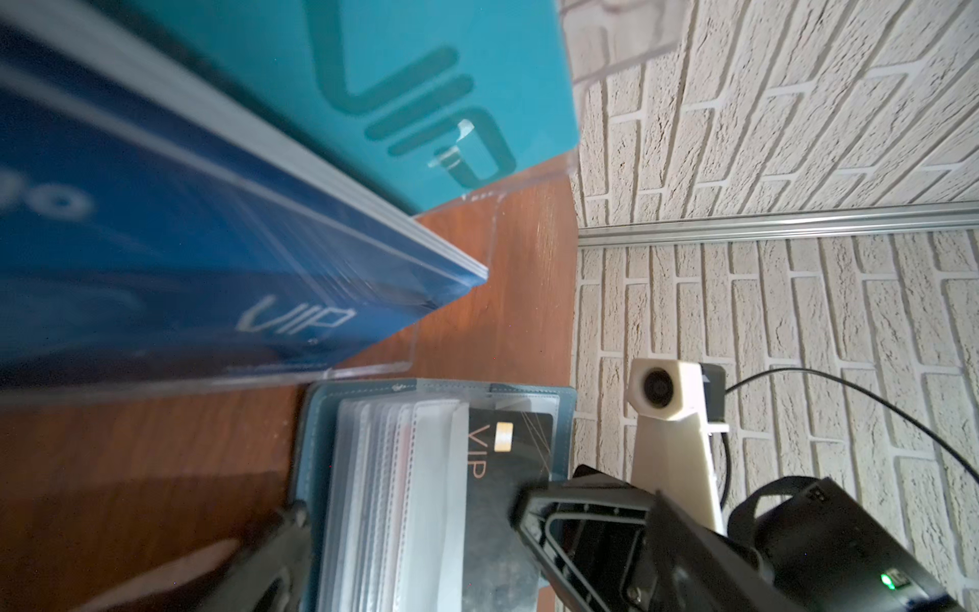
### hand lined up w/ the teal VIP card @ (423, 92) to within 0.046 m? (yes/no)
no

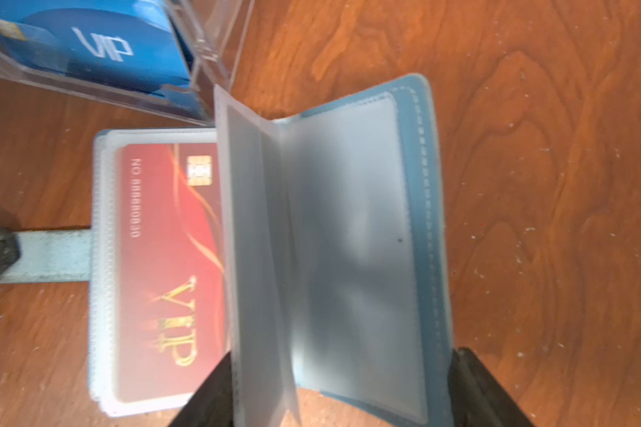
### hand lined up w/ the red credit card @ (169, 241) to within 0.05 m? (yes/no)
no

